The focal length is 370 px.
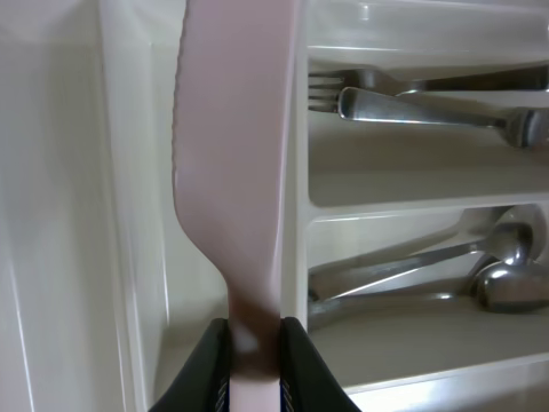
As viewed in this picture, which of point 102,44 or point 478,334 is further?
point 478,334

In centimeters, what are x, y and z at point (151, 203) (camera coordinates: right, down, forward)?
(-6.9, -0.2, 20.4)

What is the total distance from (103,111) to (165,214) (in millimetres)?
64

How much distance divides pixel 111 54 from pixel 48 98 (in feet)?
0.200

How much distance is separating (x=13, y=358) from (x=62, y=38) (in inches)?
6.97

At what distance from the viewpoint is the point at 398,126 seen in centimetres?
23.5

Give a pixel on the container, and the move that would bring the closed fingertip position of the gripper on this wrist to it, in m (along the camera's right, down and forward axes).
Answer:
(6, 229), offset (-0.142, -0.021, 0.100)

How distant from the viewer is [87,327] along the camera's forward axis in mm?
216

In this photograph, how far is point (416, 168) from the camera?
0.792 feet

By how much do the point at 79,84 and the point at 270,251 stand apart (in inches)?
6.63

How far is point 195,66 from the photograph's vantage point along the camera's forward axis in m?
0.066

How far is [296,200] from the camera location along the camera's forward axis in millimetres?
184

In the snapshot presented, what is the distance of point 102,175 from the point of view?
0.203 meters

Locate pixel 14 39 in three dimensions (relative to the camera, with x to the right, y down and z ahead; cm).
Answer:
(-12.9, -8.2, 17.7)

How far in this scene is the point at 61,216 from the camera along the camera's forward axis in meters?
0.202

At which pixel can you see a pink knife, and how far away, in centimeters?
(233, 149), 7.2 centimeters

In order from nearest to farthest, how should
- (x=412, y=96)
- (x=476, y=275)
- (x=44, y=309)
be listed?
(x=44, y=309), (x=412, y=96), (x=476, y=275)

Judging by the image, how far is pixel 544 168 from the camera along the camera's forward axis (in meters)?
0.260

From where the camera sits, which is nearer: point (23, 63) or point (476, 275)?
point (23, 63)
